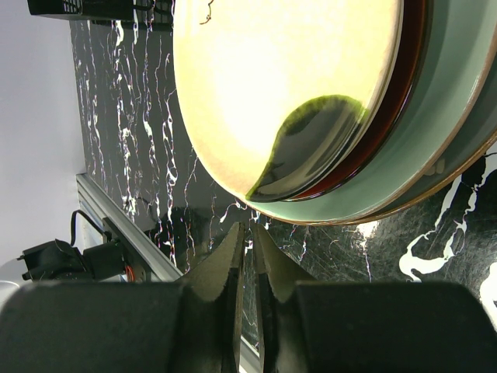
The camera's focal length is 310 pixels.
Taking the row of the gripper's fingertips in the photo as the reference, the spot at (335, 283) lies below it.
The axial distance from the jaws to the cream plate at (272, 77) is 61mm.
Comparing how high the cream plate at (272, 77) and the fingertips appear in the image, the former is higher.
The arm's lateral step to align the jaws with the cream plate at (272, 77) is 12mm right.
